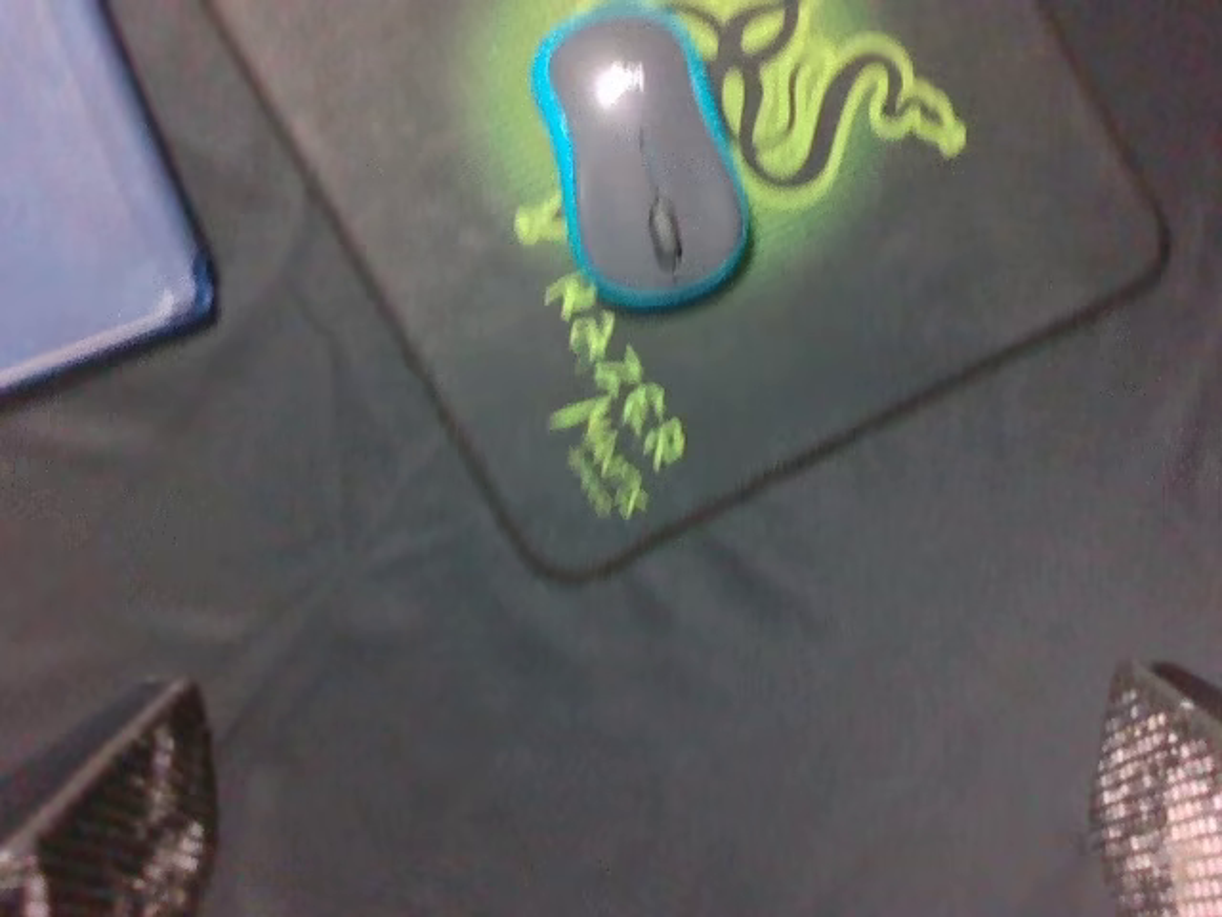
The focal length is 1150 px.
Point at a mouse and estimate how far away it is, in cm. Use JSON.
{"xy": [652, 186], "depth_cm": 35.9}
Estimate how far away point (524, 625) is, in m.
0.392
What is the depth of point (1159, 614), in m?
0.398
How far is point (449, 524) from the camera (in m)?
0.392
